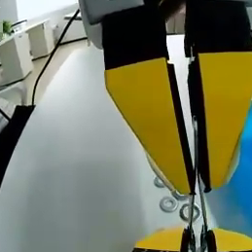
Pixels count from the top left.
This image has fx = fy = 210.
At what distance from the camera does the point at column 238, row 99 appear?
(A) 0.03 m (B) 0.06 m
Answer:
B
At what distance from the camera does the point at column 122, row 182 appear?
(A) 0.20 m (B) 0.09 m (C) 0.07 m (D) 0.14 m
Answer:
A
At what distance from the camera does the point at column 180, row 171 appear?
(A) 0.02 m (B) 0.07 m (C) 0.03 m (D) 0.13 m
Answer:
B
At what distance from the camera does the point at column 208, row 139 appear?
(A) 0.06 m (B) 0.11 m
Answer:
A
